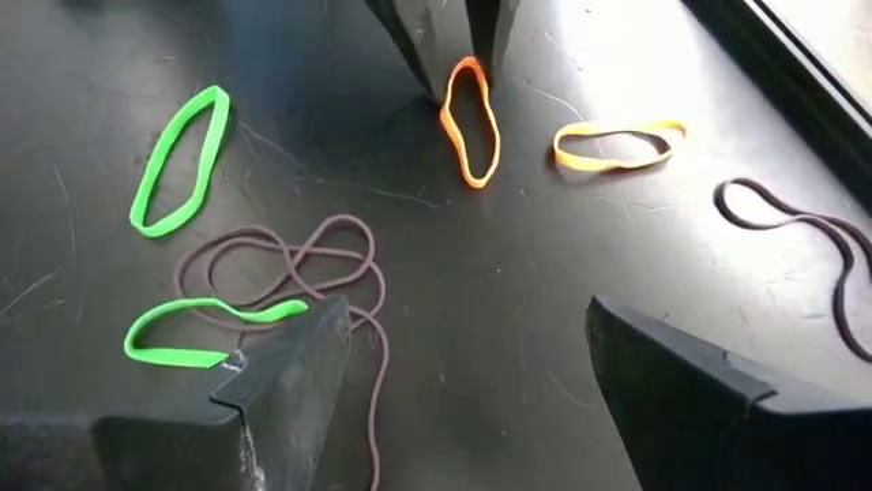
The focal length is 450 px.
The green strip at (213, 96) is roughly 0.029 metres across.
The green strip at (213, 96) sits 0.221 metres from the camera.
